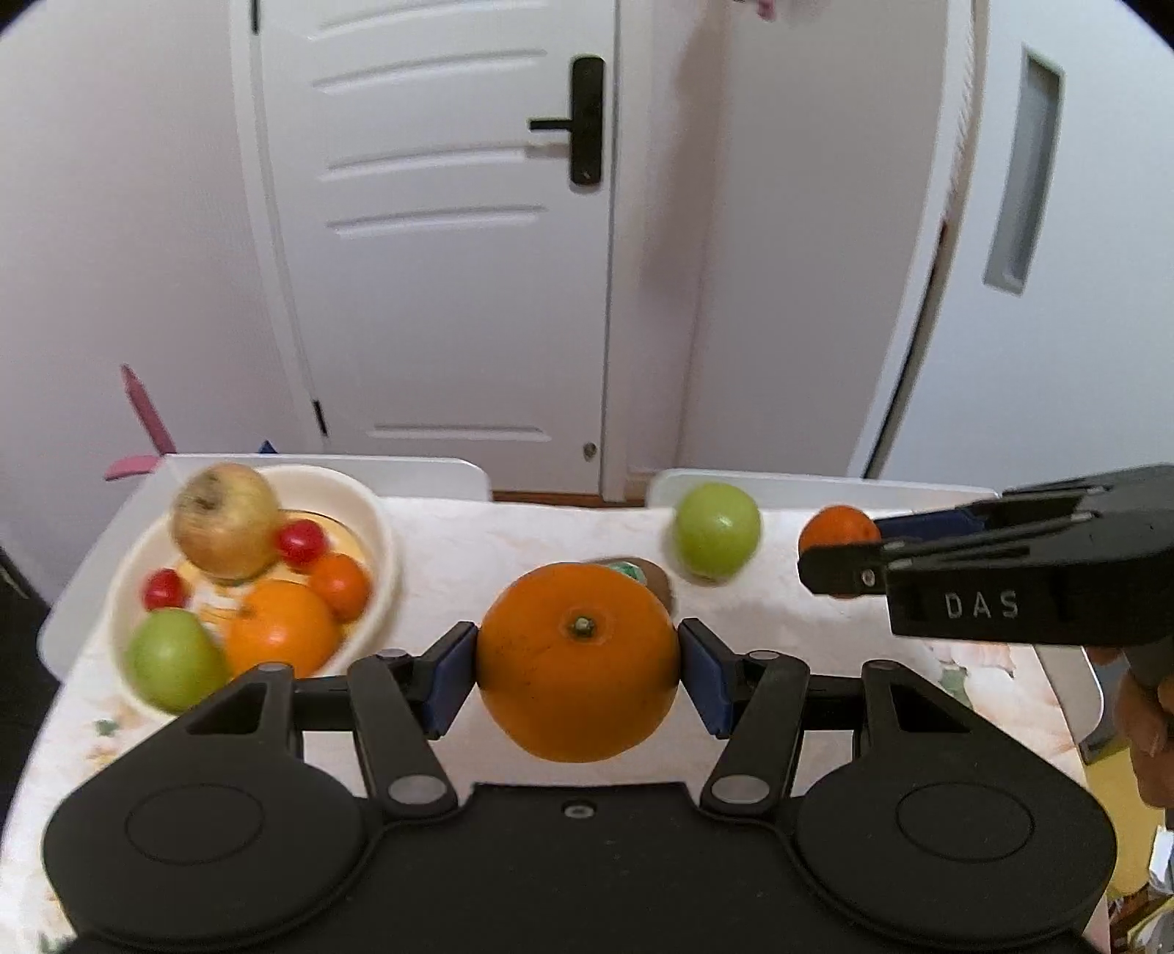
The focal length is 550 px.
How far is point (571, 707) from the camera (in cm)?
12.3
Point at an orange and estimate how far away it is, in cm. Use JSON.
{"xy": [577, 647], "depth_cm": 12.8}
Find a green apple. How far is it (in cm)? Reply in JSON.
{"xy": [719, 521], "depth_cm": 30.1}
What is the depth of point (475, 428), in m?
1.382
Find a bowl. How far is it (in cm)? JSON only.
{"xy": [307, 488], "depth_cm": 34.2}
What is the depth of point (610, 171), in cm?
94.2
